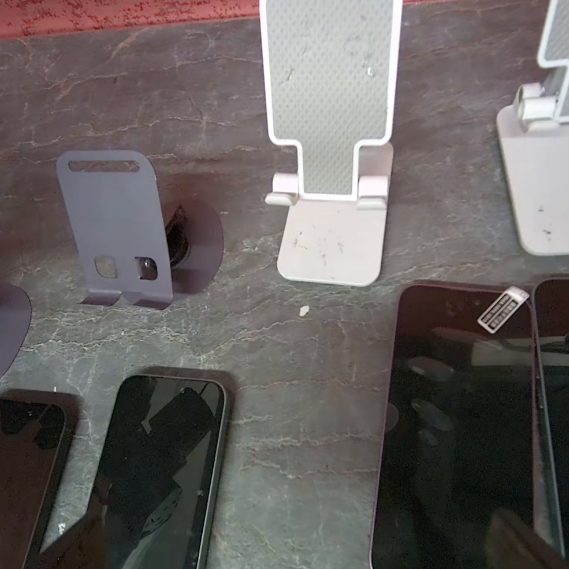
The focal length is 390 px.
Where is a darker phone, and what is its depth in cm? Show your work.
Position in the image: (456, 441)
Endpoints: (383, 441), (531, 457)
Apparent span = sqrt((531 - 383)^2 + (457 - 441)^2) = 149 px
True span ≈ 6.9 cm
Distance from the camera = focal length * true span / apparent span = 390 * 6.9 / 149 = 18.1 cm
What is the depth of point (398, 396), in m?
0.207
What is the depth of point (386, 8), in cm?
17.2
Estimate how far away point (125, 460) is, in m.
0.220
